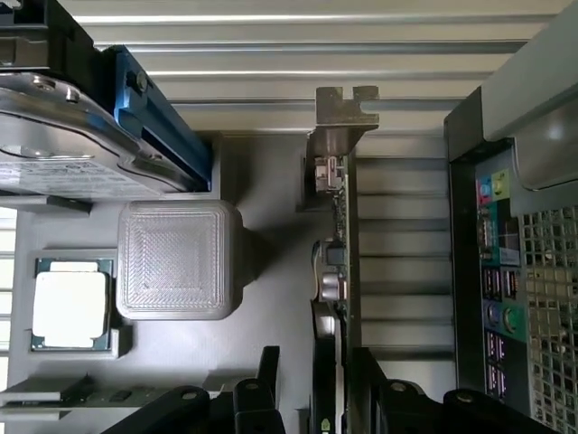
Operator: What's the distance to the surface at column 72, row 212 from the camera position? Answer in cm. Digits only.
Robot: 21.8
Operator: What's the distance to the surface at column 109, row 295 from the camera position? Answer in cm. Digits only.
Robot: 21.0
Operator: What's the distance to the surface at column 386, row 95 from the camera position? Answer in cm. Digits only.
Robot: 23.6
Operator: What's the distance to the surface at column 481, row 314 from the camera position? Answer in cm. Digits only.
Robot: 20.4
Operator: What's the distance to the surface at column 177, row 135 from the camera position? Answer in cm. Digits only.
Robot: 14.3
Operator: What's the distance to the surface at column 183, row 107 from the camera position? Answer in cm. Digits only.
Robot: 24.0
